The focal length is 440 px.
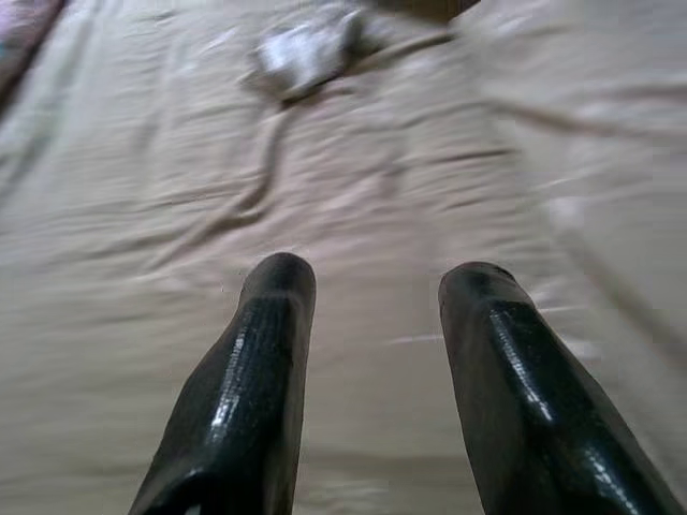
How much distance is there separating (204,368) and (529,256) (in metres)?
0.34

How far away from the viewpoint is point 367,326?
0.34m

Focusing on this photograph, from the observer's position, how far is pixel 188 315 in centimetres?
37.8

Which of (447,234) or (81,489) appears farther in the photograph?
(447,234)

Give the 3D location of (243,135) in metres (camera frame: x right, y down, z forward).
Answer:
(-0.123, -0.144, 0.523)

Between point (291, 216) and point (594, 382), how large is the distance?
1.281ft

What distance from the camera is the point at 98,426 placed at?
32.9 cm

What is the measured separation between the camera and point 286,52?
1.889 feet

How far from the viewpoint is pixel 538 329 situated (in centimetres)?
6.9

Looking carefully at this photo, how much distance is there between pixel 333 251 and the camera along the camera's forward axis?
40.1 cm

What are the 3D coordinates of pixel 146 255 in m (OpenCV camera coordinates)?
(-0.198, 0.002, 0.430)

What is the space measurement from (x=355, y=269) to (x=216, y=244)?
0.14m

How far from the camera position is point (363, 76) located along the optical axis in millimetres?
556

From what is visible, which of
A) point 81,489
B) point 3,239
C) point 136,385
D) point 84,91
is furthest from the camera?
point 84,91

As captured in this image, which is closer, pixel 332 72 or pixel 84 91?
pixel 332 72

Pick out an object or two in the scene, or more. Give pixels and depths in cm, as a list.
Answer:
- cloth (306, 48): 57.0 cm

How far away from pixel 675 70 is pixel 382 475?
0.34 meters

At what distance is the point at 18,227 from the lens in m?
0.48
